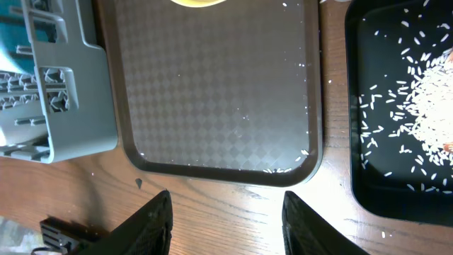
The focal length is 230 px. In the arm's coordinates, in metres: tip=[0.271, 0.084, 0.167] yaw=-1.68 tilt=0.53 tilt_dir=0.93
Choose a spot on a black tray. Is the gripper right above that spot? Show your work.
Black tray: pixel (384, 195)
Going straight down, the gripper lands at: (298, 134)
Gap right in the image ≈ 0.083 m
Gap up in the image ≈ -0.051 m
Image right, in the arm's axes = (cos(yaw), sin(yaw)) = (cos(-1.68), sin(-1.68)) = (-0.109, -0.994)
Image up, in the arm's axes = (-sin(yaw), cos(yaw)) = (0.994, -0.109)
Move = gap right × image right + gap up × image up = 0.083 × (-0.109, -0.994) + (-0.051) × (0.994, -0.109) = (-0.060, -0.077) m
New position = tip + move = (0.271, 0.084) + (-0.060, -0.077) = (0.211, 0.007) m
Distance to move = √((-0.060)² + (-0.077)²) = 0.098 m
Lined up (within 0.02 m)? 0.098 ≥ 0.02, so no
